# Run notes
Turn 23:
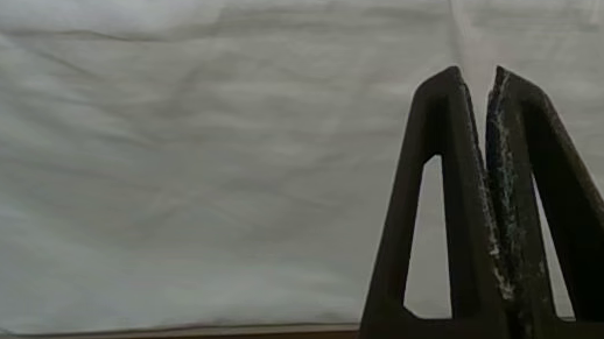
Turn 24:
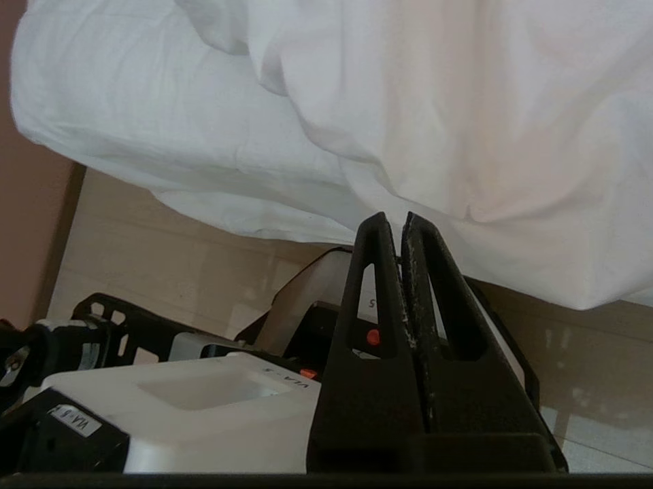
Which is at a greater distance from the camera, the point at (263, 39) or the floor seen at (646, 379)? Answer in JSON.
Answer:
{"estimate": "floor seen at (646, 379)"}
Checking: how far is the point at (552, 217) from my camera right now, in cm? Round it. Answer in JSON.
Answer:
{"estimate_cm": 20}
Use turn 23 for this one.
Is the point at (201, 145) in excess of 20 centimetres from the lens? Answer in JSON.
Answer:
{"estimate": true}
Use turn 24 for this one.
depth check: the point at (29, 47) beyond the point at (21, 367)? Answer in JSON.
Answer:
{"estimate": true}
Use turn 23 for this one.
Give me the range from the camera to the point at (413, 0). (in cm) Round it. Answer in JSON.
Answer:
{"estimate_cm": 35}
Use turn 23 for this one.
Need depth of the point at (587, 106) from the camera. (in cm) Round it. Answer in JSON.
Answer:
{"estimate_cm": 37}
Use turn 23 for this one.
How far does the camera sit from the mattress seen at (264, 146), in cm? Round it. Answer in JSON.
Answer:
{"estimate_cm": 41}
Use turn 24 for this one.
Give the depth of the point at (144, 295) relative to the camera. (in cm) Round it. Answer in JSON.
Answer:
{"estimate_cm": 138}
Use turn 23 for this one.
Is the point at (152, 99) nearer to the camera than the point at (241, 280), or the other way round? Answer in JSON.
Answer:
{"estimate": "point at (152, 99)"}
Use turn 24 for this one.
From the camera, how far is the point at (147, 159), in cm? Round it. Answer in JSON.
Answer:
{"estimate_cm": 58}
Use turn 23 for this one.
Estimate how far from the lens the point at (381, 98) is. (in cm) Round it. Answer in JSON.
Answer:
{"estimate_cm": 38}
